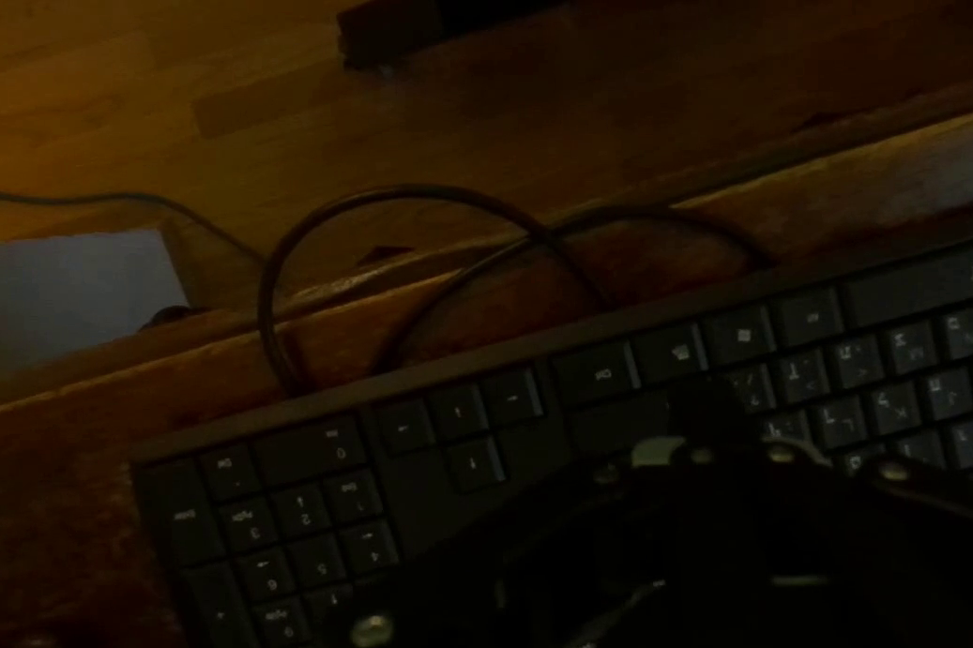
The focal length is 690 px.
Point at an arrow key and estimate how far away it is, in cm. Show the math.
Pixel: (459, 414)
Edges: (451, 388), (465, 435)
Apparent size = sqrt((465 - 451)**2 + (435 - 388)**2) = 49 px
Physical size ~ 1.7 cm
Depth = focal length * physical size / apparent size = 690 * 1.7 / 49 = 23.9 cm
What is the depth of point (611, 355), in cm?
23.6
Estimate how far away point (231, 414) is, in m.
0.259
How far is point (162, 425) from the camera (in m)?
0.259
